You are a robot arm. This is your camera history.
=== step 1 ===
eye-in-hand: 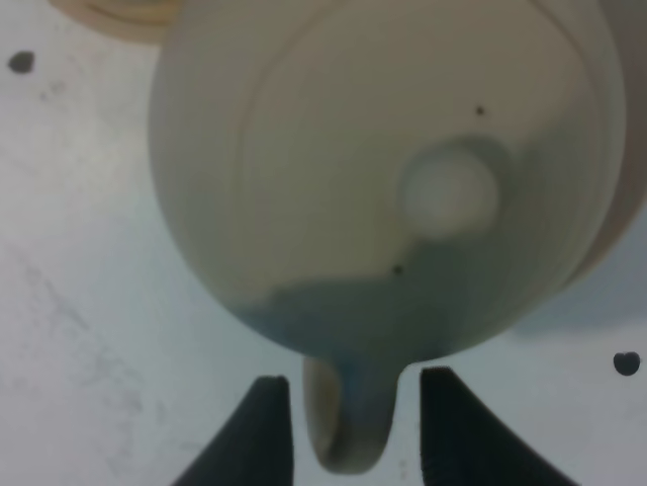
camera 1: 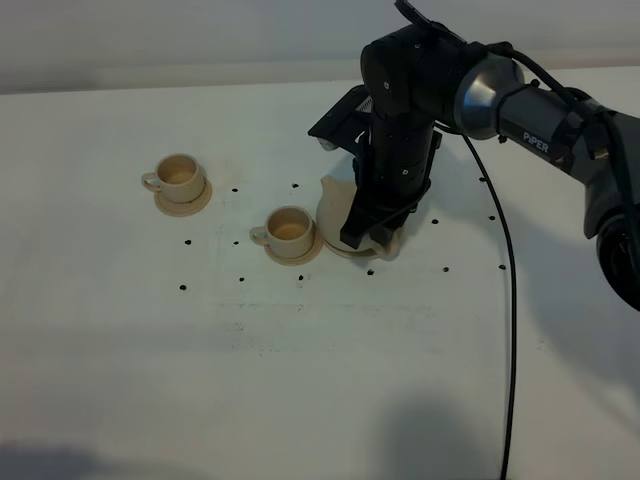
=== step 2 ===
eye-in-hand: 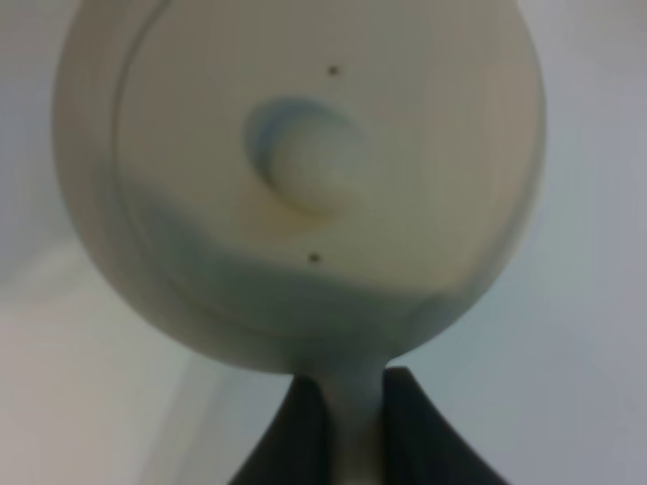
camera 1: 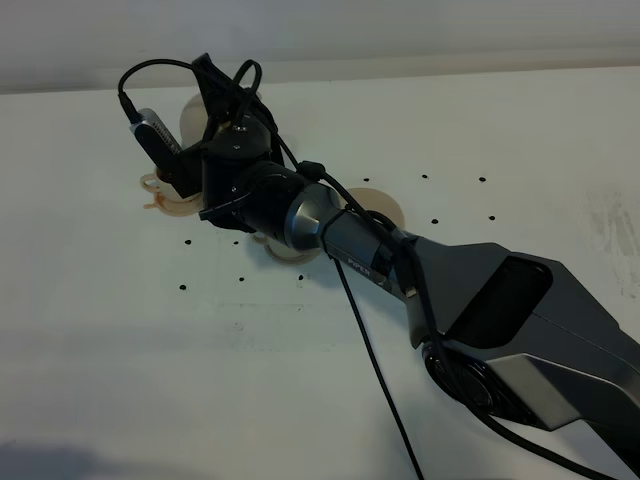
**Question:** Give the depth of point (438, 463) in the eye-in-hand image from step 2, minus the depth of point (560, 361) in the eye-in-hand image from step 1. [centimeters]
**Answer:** -9.6 cm

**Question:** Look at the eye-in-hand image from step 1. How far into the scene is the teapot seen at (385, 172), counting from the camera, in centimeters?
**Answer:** 9.1 cm

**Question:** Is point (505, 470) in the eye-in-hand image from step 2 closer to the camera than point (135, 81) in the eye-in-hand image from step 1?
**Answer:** No

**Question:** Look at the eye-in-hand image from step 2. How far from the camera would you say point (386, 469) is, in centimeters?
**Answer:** 10.7 cm

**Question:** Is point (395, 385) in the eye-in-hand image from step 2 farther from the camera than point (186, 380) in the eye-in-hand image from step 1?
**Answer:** No

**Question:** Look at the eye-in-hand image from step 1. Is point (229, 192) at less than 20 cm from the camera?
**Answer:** Yes

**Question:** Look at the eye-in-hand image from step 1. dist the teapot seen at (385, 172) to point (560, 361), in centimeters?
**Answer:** 11.4 cm

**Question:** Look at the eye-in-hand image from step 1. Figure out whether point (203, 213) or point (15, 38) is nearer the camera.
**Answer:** Point (203, 213)

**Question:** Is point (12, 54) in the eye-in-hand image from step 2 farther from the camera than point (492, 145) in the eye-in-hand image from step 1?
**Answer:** Yes

